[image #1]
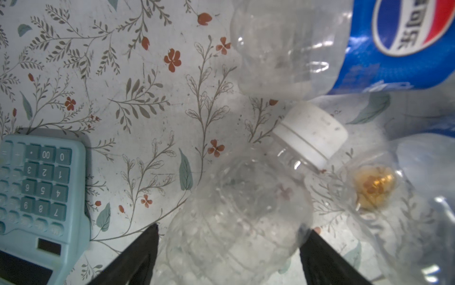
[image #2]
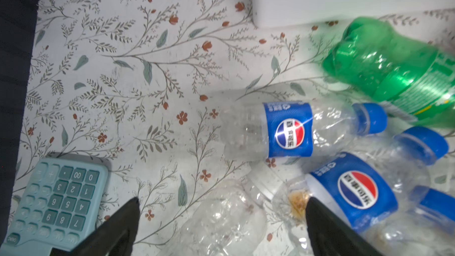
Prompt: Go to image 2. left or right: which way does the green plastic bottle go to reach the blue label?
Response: left

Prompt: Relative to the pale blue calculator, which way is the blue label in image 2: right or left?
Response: right

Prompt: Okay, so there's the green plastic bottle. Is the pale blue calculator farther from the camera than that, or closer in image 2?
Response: farther

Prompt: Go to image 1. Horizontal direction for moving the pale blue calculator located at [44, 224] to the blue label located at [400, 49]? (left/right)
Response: right

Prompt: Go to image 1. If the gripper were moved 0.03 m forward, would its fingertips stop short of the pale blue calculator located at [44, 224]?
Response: Yes.

